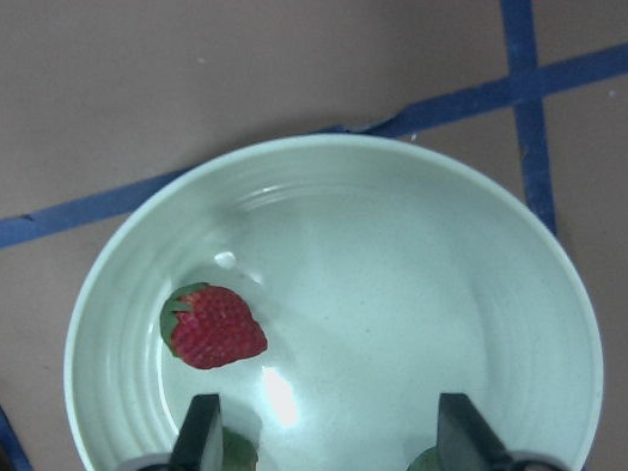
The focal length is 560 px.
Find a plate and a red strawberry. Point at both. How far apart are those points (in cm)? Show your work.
Plate: pixel (398, 281), depth ≈ 21.0 cm
Red strawberry: pixel (211, 329), depth ≈ 19.0 cm
Difference in the image plane ≈ 6.9 cm
Depth difference = 21.0 − 19.0 = 2.0 cm
Total distance = √(difference in the image plane² + depth difference²) = √(6.9² + 2.0²) = 7.2 cm
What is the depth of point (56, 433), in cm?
24.2
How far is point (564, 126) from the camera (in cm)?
19.4
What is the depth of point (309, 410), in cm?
22.9
